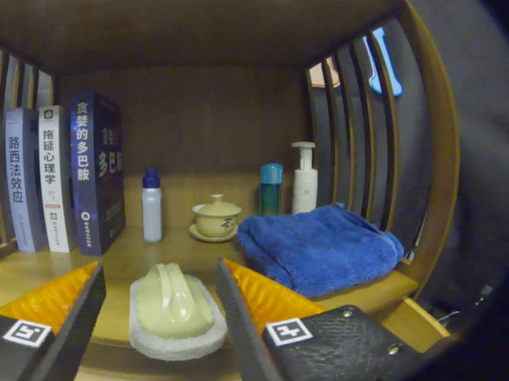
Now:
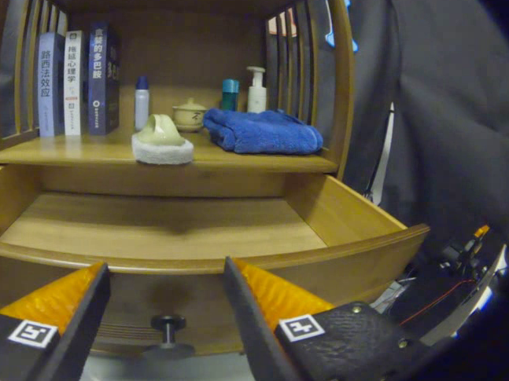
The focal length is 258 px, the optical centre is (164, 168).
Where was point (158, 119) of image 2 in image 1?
[165, 280]
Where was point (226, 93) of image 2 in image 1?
[267, 184]
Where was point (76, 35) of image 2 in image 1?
[53, 113]
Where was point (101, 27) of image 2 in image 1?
[84, 101]
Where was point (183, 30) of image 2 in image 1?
[202, 92]
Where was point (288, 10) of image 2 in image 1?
[340, 52]
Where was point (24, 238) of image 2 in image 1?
out of view
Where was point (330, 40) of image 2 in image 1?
[371, 85]
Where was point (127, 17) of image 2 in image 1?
[128, 79]
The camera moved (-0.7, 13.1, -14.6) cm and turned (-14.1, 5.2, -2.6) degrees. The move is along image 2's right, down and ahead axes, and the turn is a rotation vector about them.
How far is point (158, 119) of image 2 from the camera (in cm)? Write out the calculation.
Match in image 1: (165, 280)
Lens distortion: too large to triangulate
Depth by eye ~ 34.4 cm
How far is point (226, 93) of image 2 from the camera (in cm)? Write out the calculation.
Match in image 1: (267, 184)
Lens distortion: too large to triangulate
Depth by eye ~ 55.9 cm
